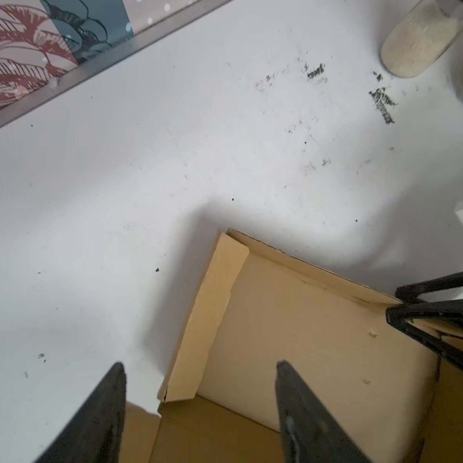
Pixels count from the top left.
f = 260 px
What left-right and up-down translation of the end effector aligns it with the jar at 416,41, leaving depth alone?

Move 25.0 cm right and 12.8 cm up to align with the jar at 416,41.

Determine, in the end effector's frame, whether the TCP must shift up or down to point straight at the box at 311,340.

In the tool frame, the vertical direction toward the box at 311,340 is down.

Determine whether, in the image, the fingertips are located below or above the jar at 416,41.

The fingertips appear below the jar at 416,41 in the image.

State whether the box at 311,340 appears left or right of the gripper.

From what I can see, right.

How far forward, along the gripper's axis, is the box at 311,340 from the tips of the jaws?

Looks like 14.2 cm.

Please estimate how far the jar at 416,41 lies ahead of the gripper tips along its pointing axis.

It's 28.5 cm.

